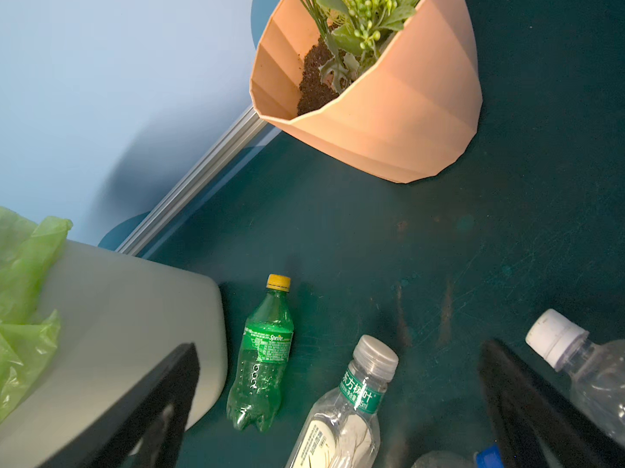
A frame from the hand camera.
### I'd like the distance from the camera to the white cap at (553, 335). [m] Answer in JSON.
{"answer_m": 0.191}

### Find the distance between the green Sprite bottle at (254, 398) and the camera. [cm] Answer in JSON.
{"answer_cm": 32.8}

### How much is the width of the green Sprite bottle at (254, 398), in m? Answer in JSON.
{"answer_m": 0.058}

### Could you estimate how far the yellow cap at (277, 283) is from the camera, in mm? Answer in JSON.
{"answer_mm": 378}

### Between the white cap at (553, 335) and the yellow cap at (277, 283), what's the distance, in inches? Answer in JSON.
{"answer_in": 11.3}

